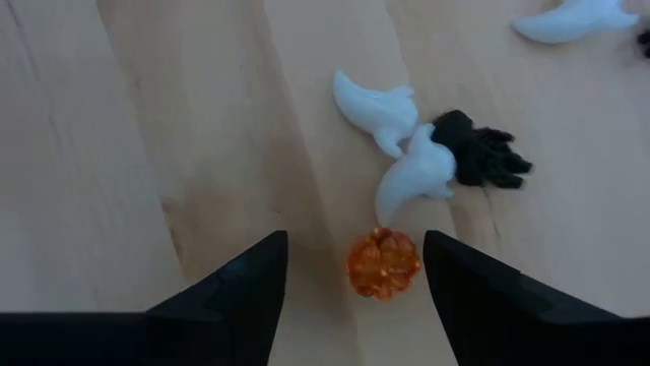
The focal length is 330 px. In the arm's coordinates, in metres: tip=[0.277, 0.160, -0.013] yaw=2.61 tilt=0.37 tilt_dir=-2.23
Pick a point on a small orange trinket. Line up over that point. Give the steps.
Small orange trinket: at (382, 263)
Going straight down, the gripper lands at: (360, 241)
Offset right in the image ≈ 0.005 m
Offset up in the image ≈ -0.005 m
Image right, in the arm's axes = (cos(yaw), sin(yaw)) = (cos(2.61), sin(2.61)) = (-0.862, 0.507)
Image up, in the arm's axes = (-sin(yaw), cos(yaw)) = (-0.507, -0.862)
Move = offset right × image right + offset up × image up = 0.005 × (-0.862, 0.507) + (-0.005) × (-0.507, -0.862) = (-0.002, 0.007) m
New position = tip + move = (0.277, 0.160) + (-0.002, 0.007) = (0.275, 0.167) m
Distance to move = √((-0.002)² + 0.007²) = 0.007 m
Lined up before moving (within 0.02 m)? 0.007 < 0.02, so yes
